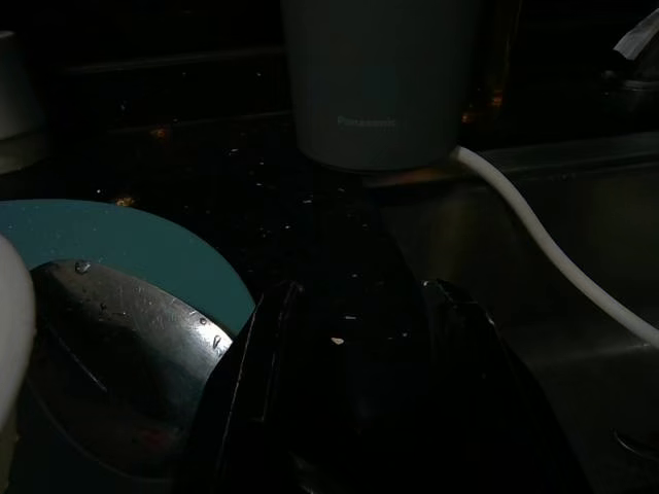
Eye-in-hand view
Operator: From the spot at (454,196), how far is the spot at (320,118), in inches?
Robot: That's roughly 4.6in.
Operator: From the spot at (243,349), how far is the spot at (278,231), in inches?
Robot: That's roughly 5.6in.
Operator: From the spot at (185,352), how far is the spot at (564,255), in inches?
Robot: That's roughly 11.7in.
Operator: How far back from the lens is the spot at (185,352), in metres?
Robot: Roughly 0.108m.
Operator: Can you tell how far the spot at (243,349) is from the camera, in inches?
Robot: About 3.0in.
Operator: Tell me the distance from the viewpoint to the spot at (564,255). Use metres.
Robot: I'd say 0.316m.
